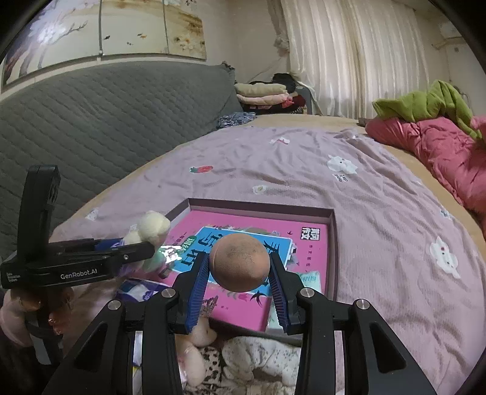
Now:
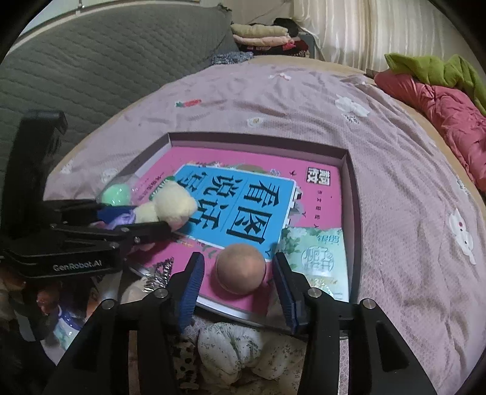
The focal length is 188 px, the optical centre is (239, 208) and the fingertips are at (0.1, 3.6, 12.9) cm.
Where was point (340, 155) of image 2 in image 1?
[327, 214]
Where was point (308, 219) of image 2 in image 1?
[301, 267]
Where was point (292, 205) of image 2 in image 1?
[288, 257]
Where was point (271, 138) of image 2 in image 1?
[273, 205]
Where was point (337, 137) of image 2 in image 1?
[327, 198]
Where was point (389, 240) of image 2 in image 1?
[368, 275]
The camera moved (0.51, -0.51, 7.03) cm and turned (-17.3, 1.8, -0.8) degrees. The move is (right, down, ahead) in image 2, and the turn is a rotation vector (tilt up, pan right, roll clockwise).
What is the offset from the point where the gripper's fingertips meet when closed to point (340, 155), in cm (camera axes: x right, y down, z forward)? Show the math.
Match in image 1: (327, 214)
Lens distortion: too large to triangulate
Estimated depth ~ 22.5 cm
Right of the camera ~ 13.8 cm
Down from the camera ~ -7.3 cm
Offset = (right, down, depth) - fingertips = (13.8, -7.3, 22.5) - (0.1, 3.6, 12.9) = (13.7, -10.9, 9.6) cm
Would closing now pinch that exact spot? no
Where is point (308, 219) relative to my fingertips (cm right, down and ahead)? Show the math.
Match in image 1: (301, 267)
Lens distortion: too large to triangulate
Estimated depth ~ 18.4 cm
Right of the camera ~ 7.0 cm
Down from the camera ~ 1.1 cm
Offset = (right, down, depth) - fingertips = (7.0, 1.1, 18.4) - (0.1, 3.6, 12.9) = (6.9, -2.5, 5.5) cm
Would closing now pinch that exact spot? no
